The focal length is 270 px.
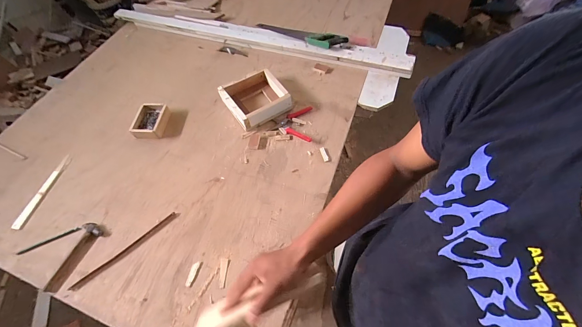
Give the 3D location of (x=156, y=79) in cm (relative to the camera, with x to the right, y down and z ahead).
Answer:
(-55.5, -34.6, 109.8)

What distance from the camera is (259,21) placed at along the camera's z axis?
52.36 inches

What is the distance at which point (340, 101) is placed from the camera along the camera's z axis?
94.8cm

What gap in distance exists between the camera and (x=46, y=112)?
1.016 m

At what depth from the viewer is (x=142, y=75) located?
1.092 m

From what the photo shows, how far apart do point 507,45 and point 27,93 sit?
9.724ft

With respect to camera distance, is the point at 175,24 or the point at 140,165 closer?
the point at 140,165

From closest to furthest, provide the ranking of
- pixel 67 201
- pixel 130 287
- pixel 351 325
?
pixel 351 325, pixel 130 287, pixel 67 201

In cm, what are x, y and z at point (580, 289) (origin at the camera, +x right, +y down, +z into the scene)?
(17.5, 7.7, 16.1)

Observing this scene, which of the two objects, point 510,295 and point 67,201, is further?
point 67,201

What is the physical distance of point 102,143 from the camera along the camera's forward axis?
958 mm

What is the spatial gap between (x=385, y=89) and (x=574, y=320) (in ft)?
2.904

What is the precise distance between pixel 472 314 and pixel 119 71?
1309 mm

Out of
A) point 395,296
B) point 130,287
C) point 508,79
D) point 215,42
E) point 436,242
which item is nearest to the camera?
point 508,79

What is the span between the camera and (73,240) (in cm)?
74.7

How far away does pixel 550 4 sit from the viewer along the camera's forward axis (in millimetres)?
1715

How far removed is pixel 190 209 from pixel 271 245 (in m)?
0.273

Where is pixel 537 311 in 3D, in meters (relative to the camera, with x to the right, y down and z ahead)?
(0.173, 0.104, 0.187)

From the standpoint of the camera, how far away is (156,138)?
3.074 feet

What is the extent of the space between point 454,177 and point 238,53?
1.065 m

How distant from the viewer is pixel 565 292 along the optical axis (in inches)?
6.67

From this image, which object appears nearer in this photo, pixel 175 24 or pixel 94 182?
pixel 94 182

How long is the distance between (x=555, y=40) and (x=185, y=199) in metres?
0.823
